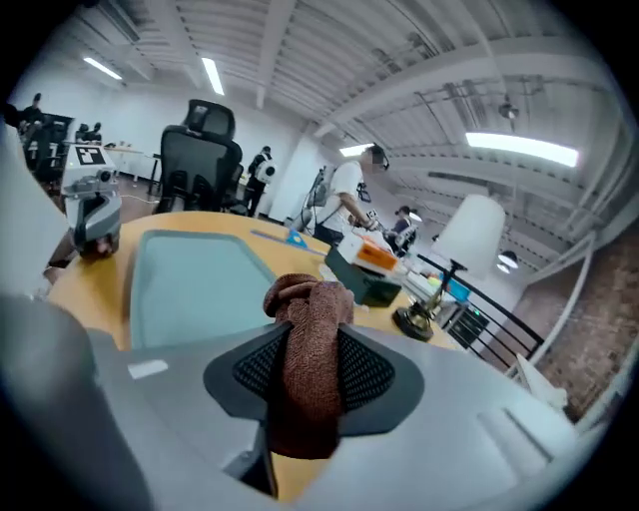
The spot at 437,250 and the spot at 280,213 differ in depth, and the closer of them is the spot at 437,250.
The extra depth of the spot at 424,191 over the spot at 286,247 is three hundred forty-four centimetres.
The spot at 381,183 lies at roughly four hundred sixty-nine centimetres from the camera.
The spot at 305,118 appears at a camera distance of three hundred twenty-eight centimetres.
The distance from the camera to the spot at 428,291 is ninety centimetres.
